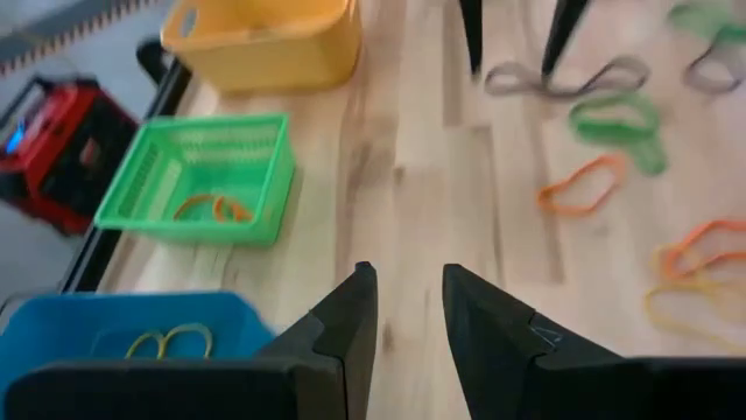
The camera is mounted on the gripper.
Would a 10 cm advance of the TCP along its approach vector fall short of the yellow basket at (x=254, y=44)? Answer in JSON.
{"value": true}
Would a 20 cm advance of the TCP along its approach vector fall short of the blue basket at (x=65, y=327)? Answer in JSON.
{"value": false}
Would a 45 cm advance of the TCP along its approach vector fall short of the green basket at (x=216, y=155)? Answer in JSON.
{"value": false}
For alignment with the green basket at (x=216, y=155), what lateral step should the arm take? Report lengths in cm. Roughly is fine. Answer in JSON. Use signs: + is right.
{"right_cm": -17}
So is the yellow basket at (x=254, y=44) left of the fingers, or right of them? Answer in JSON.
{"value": "left"}
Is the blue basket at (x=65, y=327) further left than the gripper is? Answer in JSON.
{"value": true}
